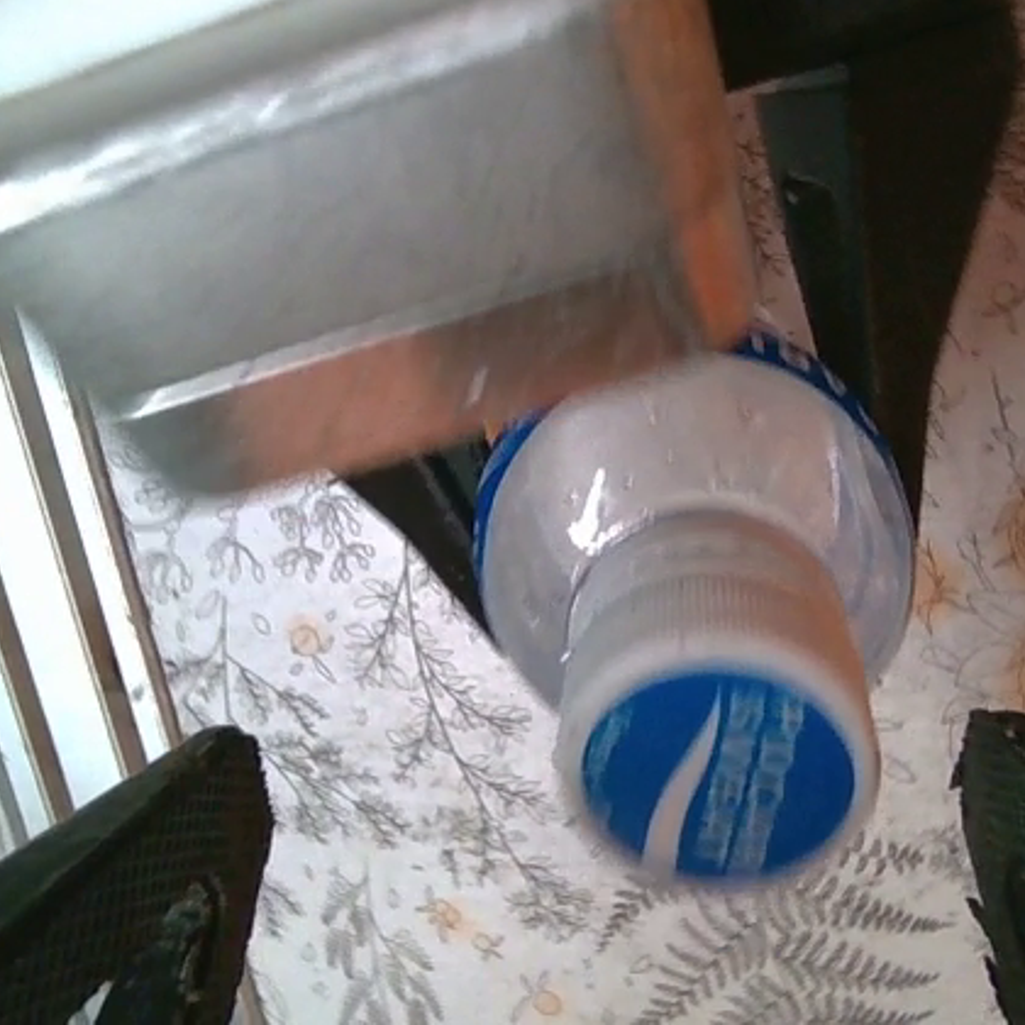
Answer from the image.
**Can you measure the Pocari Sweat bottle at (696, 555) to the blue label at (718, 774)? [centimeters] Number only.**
2.3

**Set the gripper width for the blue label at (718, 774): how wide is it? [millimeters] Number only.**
24

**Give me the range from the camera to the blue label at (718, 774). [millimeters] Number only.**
84

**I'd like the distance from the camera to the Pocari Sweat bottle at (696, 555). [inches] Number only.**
3.8

